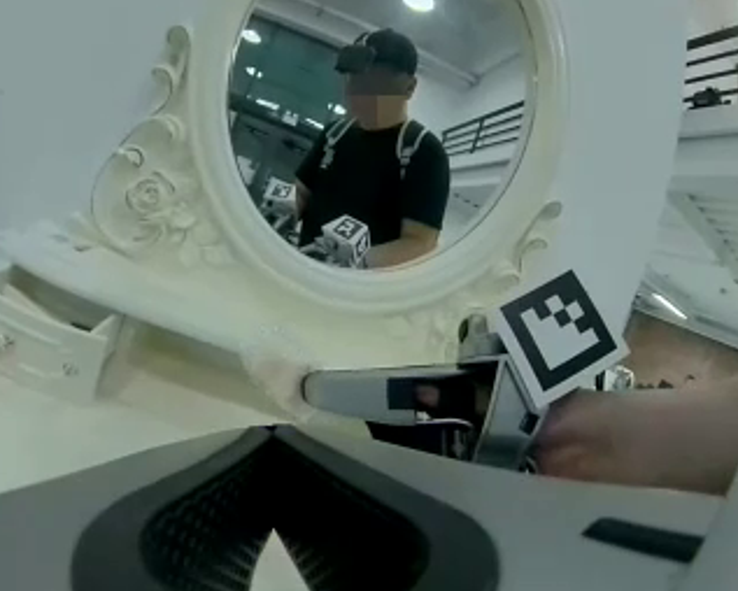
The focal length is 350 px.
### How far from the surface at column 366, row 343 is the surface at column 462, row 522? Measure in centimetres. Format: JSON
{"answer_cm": 44.6}

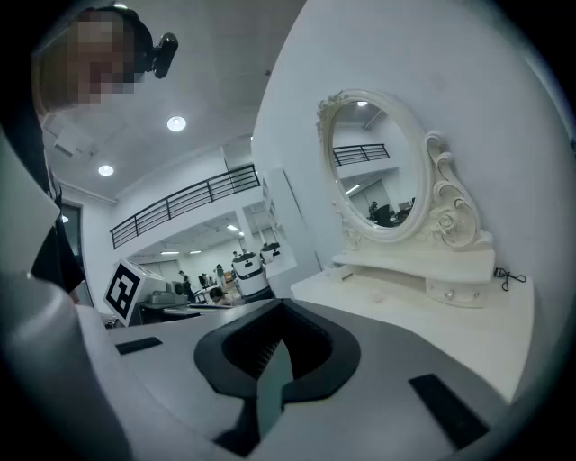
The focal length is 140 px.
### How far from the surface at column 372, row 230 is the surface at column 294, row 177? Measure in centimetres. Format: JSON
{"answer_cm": 99.8}

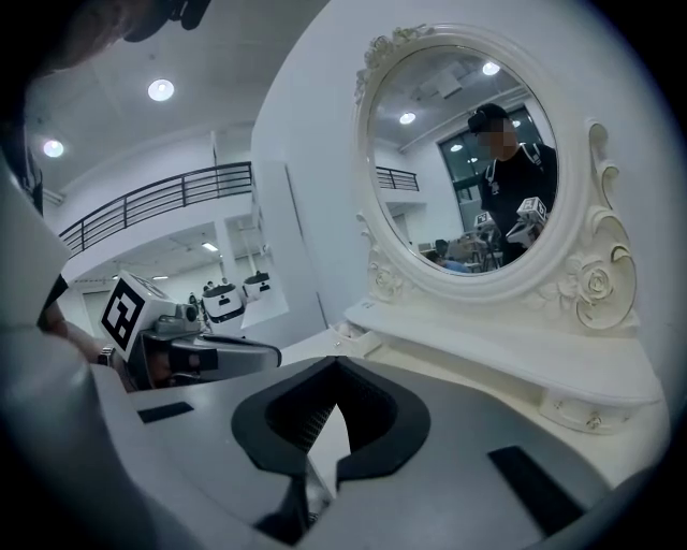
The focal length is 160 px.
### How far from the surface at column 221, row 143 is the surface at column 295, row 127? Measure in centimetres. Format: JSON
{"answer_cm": 370.7}

